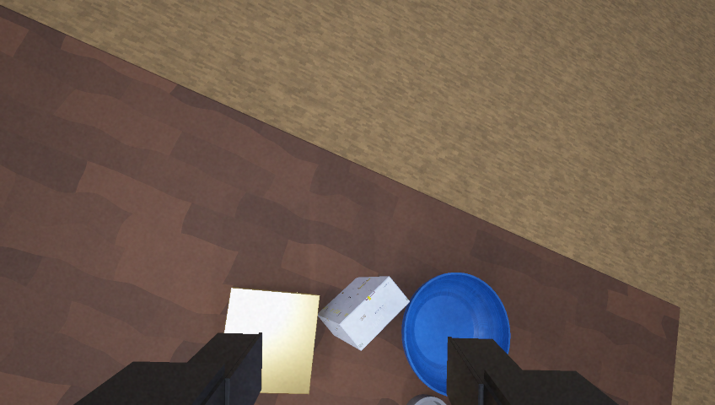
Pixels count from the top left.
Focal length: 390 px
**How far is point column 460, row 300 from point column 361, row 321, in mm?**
185 millimeters.

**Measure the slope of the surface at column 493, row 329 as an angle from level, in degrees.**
51 degrees.

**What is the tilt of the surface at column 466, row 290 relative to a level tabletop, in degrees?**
41 degrees.

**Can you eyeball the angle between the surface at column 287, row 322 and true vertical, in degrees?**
90 degrees.

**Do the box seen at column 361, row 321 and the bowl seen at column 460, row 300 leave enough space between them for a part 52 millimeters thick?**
No.

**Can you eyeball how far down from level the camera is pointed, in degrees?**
70 degrees.

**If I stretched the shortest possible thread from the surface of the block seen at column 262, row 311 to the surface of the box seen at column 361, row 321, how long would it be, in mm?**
10 millimeters.

